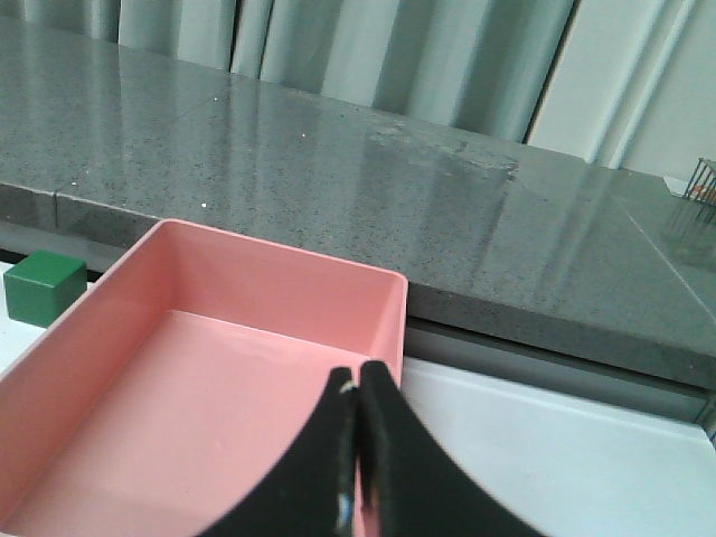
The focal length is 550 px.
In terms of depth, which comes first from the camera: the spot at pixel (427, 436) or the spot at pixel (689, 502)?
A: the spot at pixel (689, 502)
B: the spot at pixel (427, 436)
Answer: B
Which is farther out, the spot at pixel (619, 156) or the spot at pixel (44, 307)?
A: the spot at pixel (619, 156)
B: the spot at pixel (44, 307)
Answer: A
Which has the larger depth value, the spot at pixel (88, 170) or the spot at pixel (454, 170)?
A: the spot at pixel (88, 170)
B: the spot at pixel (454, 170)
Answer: B
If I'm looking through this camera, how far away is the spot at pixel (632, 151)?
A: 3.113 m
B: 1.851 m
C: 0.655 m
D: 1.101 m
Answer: D
